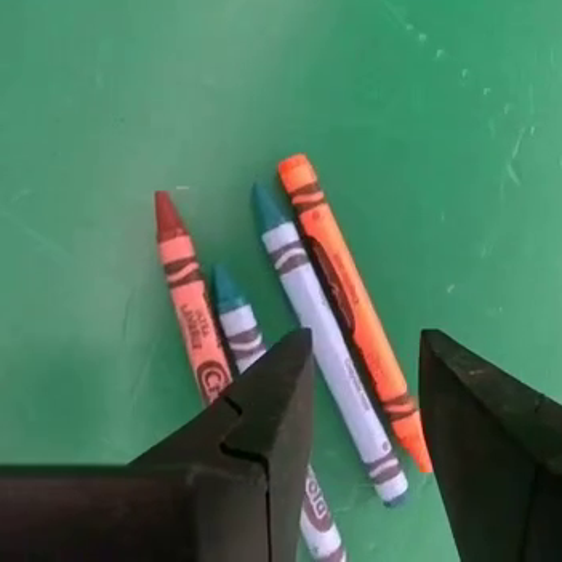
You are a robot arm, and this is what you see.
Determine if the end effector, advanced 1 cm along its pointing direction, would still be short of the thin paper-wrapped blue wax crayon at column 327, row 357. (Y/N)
Y
